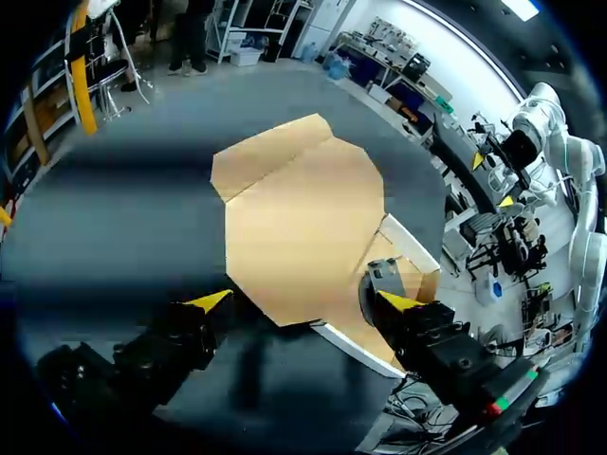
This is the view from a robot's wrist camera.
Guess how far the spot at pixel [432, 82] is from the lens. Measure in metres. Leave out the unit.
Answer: 2.820
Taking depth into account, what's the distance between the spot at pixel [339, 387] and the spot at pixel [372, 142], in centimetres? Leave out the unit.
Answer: 51.5
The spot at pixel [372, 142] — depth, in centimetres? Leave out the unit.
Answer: 46.8
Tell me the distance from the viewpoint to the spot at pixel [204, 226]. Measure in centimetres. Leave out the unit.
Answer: 21.8
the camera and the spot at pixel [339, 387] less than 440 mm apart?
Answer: yep
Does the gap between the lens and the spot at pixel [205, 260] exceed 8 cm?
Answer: yep
